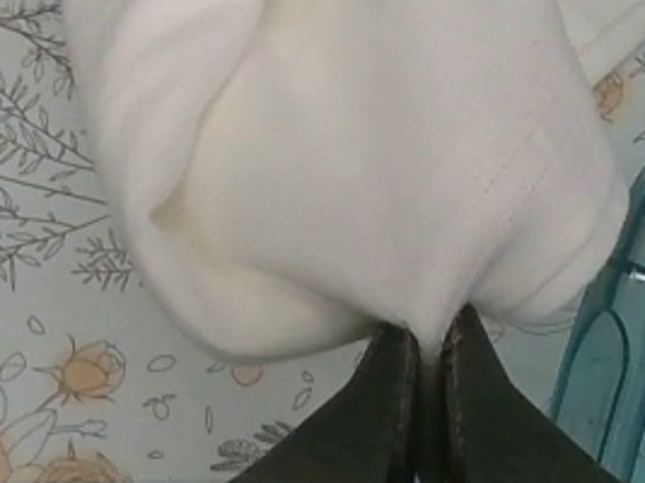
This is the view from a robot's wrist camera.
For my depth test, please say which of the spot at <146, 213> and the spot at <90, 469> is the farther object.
The spot at <90, 469>
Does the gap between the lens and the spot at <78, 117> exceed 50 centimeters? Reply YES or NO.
NO
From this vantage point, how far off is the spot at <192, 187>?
16.0 centimeters
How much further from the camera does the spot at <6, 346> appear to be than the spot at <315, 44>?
14.6 centimeters
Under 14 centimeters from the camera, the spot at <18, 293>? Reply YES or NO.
NO
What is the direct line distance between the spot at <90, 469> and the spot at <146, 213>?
15.9 centimeters
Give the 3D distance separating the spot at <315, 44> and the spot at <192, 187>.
3.1 centimeters
